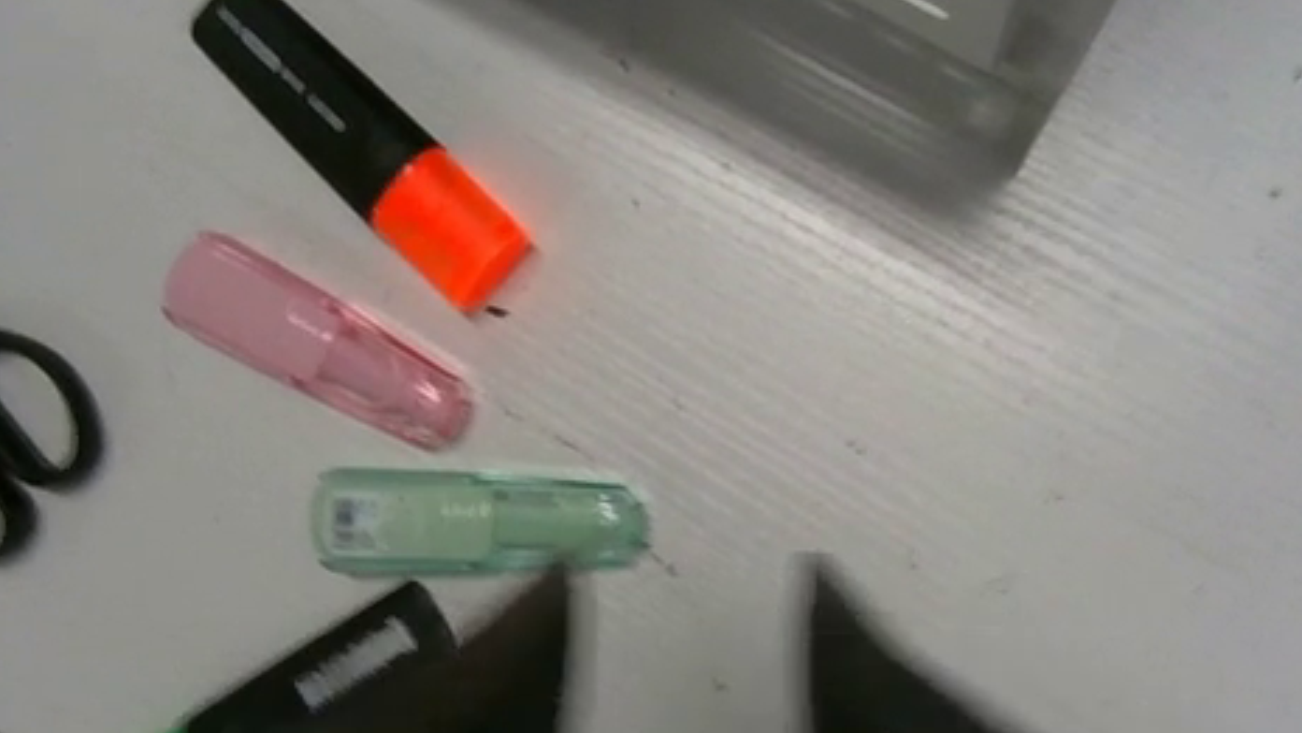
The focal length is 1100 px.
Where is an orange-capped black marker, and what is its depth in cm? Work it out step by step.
Position in the image: (324, 105)
Edges: (323, 173), (394, 102)
Apparent span = √((394 - 323)² + (173 - 102)²) = 100 px
Real span ≈ 2.6 cm
Depth = focal length × real span / apparent span = 1100 × 2.6 / 100 = 28.6 cm
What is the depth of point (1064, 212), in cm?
26.7
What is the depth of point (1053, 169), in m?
0.267
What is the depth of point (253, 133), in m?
0.292
